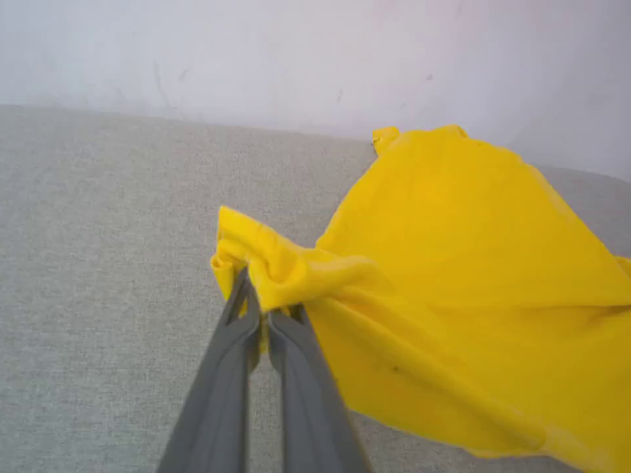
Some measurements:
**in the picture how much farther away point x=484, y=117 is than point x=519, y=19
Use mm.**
126 millimeters

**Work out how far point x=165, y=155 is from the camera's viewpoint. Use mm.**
301 millimeters

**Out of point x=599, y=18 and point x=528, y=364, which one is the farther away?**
Point x=599, y=18

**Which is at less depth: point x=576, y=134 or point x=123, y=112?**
Point x=123, y=112

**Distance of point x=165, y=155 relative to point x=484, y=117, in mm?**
526 millimeters

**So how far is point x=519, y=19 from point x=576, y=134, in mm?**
303 millimeters

